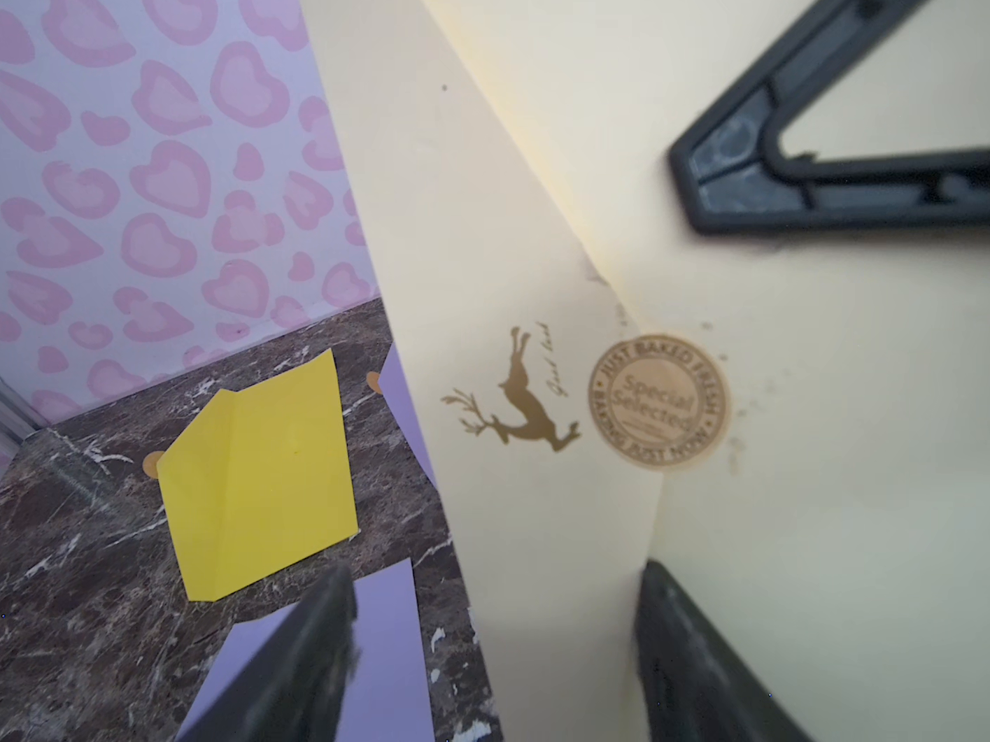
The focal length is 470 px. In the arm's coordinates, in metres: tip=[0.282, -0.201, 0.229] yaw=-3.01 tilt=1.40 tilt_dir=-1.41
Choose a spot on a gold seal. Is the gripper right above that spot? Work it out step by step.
Gold seal: at (657, 384)
Going straight down, the gripper lands at: (491, 586)
Error right in the picture ≈ 0.034 m
Error up in the picture ≈ 0.013 m
Picture right, in the arm's axes = (cos(yaw), sin(yaw)) = (cos(-3.01), sin(-3.01)) = (-0.991, -0.131)
Picture up, in the arm's axes = (-sin(yaw), cos(yaw)) = (0.131, -0.991)
Move = error right × picture right + error up × picture up = 0.034 × (-0.991, -0.131) + 0.013 × (0.131, -0.991) = (-0.032, -0.017) m
Goal = tip + move = (0.282, -0.201) + (-0.032, -0.017) = (0.250, -0.218) m
Length of the move = √((-0.032)² + (-0.017)²) = 0.036 m
Lined up (within 0.02 m)? 0.036 ≥ 0.02, so no
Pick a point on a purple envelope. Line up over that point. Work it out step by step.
Purple envelope: at (387, 702)
Going straight down, the gripper lands at: (491, 586)
Error right in the picture ≈ -0.099 m
Error up in the picture ≈ 0.048 m (measured in the arm's xy plane; from this camera angle, the point appears below the landing spot)
Picture right, in the arm's axes = (cos(yaw), sin(yaw)) = (cos(-3.01), sin(-3.01)) = (-0.991, -0.131)
Picture up, in the arm's axes = (-sin(yaw), cos(yaw)) = (0.131, -0.991)
Move = error right × picture right + error up × picture up = -0.099 × (-0.991, -0.131) + 0.048 × (0.131, -0.991) = (0.104, -0.035) m
Goal = tip + move = (0.282, -0.201) + (0.104, -0.035) = (0.386, -0.236) m
Length of the move = √(0.104² + (-0.035)²) = 0.110 m
Lined up already (within 0.02 m)? 0.110 ≥ 0.02, so no
